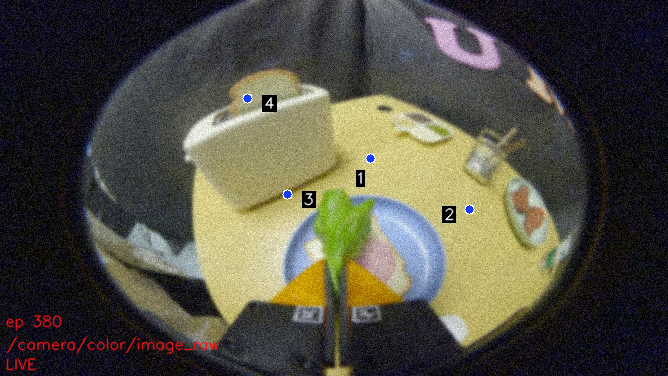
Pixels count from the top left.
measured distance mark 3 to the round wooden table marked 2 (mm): 340
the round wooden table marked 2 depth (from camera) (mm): 250
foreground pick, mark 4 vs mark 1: mark 4
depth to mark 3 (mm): 293
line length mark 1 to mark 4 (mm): 268
